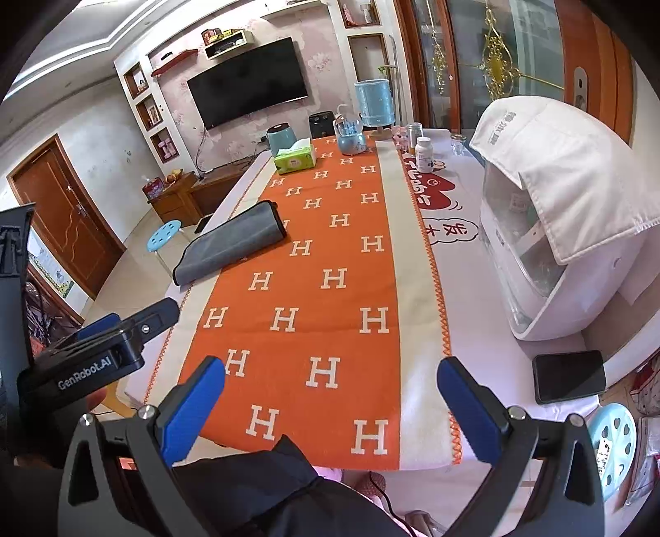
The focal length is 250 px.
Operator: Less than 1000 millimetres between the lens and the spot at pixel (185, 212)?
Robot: no
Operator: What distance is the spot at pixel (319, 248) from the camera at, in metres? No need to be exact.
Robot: approx. 0.52 metres
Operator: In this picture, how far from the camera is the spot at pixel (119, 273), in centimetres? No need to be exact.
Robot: approx. 232 centimetres
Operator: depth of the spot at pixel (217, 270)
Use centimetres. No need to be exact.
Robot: approx. 55 centimetres
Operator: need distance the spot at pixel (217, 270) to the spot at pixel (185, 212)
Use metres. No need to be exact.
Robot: approx. 2.31 metres
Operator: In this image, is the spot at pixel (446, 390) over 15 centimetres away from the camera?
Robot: no
